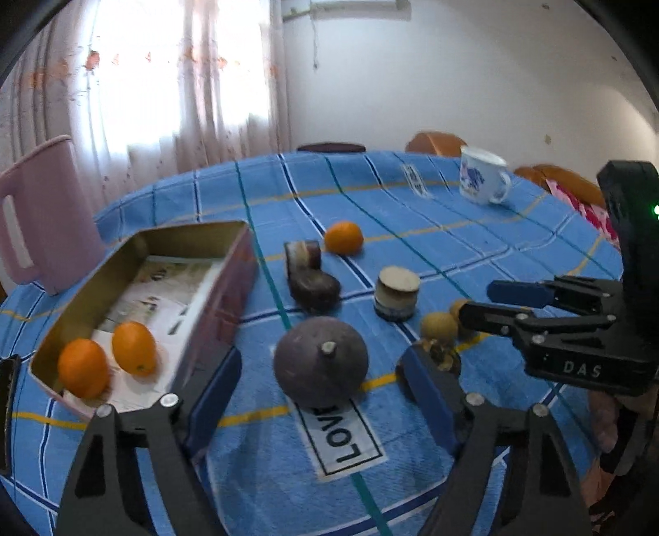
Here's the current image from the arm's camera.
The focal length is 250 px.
What is the camera-frame offset (left/right, up/down, forward/back) of the small tan round fruit at column 438, row 326 relative to the purple fruit at column 321, row 358? (in centimetres) Count right and down and forward as positive.
(+7.7, -0.3, +4.7)
Fingers open to 6.6 cm. Is the purple fruit at column 321, row 358 narrow enough for them? Yes or no?
Yes
